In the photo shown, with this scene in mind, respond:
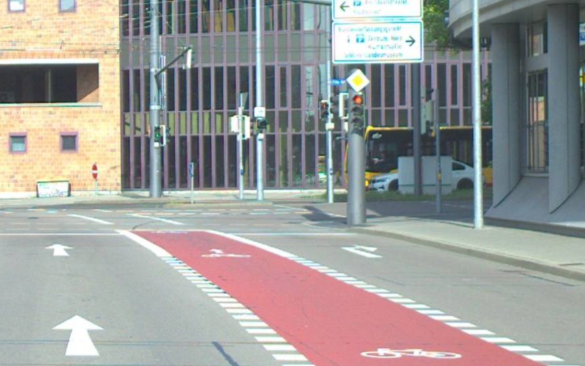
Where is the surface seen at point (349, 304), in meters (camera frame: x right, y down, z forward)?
(0.63, 1.33, 26.13)

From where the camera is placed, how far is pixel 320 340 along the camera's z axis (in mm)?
20458

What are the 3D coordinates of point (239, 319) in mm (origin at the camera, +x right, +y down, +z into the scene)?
(-515, 1337, 23167)

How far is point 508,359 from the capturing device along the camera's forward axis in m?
19.0

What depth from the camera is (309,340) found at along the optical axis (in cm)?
2039

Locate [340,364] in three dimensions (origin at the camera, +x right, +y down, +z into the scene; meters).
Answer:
(0.37, 1.39, 18.17)

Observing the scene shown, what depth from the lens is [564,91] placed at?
4983 cm

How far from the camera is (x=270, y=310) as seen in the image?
24767 millimetres

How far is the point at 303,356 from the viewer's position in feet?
62.2

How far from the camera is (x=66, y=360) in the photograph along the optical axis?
1810 cm

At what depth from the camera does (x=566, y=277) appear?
32.3 meters

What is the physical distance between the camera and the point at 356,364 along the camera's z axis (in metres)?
18.2
